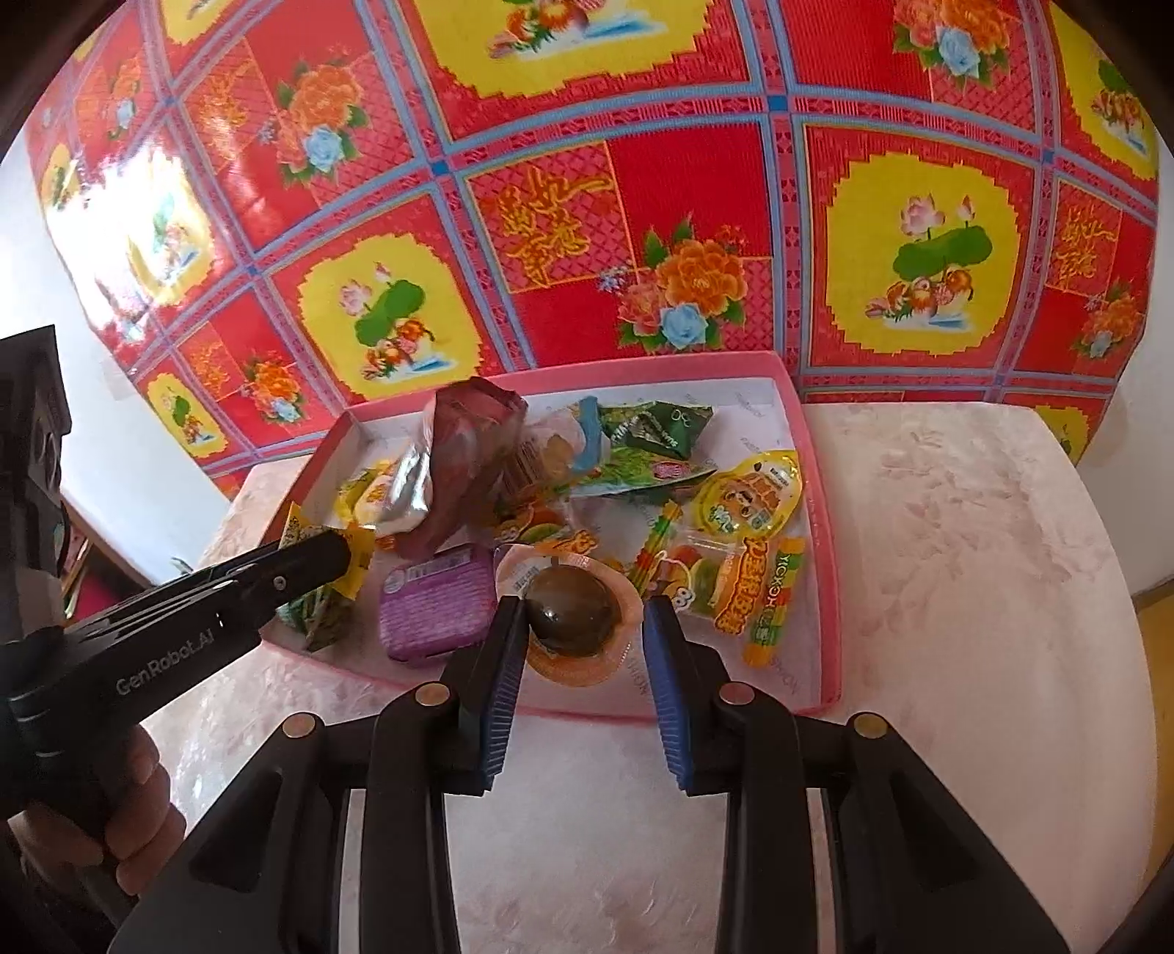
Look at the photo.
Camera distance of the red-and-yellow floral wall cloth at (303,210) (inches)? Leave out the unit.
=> 6.7
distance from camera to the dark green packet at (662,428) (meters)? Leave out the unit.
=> 0.190
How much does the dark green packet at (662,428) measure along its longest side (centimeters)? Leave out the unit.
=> 4.6
